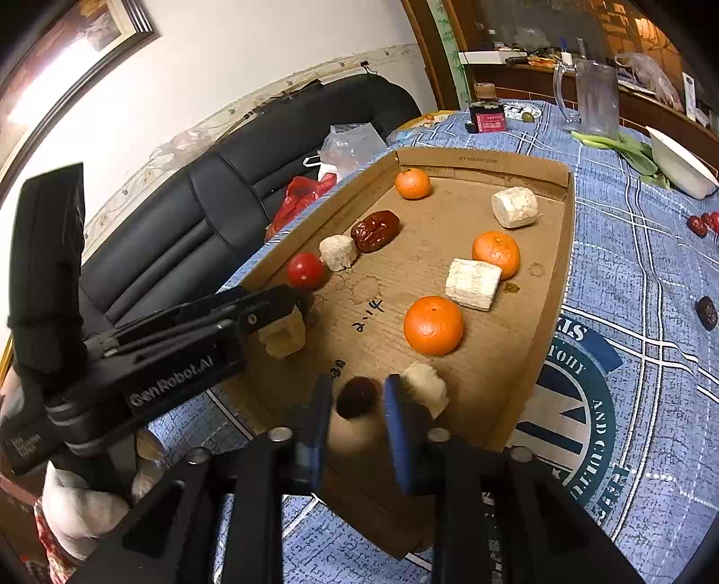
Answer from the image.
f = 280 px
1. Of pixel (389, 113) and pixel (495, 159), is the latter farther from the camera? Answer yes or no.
No
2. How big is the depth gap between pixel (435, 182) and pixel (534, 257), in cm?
Looks like 10.2 cm.
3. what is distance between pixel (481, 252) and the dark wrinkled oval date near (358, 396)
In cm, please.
About 11.6 cm apart.
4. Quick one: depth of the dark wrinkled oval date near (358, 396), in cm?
15.0 cm or so.
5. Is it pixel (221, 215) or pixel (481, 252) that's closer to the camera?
That would be pixel (481, 252).
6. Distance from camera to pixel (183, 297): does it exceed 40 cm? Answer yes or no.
Yes
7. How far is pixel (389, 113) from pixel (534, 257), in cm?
They're about 115.5 cm apart.
